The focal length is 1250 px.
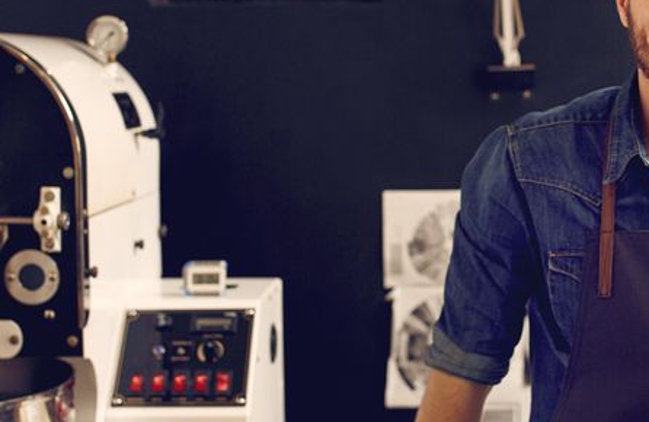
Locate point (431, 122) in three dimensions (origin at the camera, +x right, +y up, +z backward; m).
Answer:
(0.25, 0.21, -2.95)

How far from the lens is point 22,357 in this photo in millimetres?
2367

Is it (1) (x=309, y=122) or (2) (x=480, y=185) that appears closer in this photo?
(2) (x=480, y=185)

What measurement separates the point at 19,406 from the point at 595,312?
3.40 feet

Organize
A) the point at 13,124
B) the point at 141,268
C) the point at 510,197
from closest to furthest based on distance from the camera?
the point at 510,197 < the point at 13,124 < the point at 141,268

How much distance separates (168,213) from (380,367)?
24.8 inches

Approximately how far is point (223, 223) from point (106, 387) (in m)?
0.65

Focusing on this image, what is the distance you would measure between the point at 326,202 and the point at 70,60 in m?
0.79

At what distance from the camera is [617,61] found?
287 cm

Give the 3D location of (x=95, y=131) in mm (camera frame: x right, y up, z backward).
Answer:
(-425, 149, -2391)

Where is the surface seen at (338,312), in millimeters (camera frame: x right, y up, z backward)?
(35, -243, -3024)

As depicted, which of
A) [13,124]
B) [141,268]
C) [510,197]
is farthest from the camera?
[141,268]

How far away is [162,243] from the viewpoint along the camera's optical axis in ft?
10.00

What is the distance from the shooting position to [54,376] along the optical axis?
2.44 meters

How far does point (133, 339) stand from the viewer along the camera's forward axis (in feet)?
8.32

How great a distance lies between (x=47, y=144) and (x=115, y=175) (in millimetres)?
253

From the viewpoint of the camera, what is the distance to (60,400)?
2.32m

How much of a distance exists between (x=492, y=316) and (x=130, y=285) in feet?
3.15

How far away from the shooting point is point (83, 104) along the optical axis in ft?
7.79

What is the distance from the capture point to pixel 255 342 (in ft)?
8.35

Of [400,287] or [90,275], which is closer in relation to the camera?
[90,275]

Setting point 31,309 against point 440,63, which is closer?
point 31,309

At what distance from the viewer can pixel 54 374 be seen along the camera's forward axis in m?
2.44
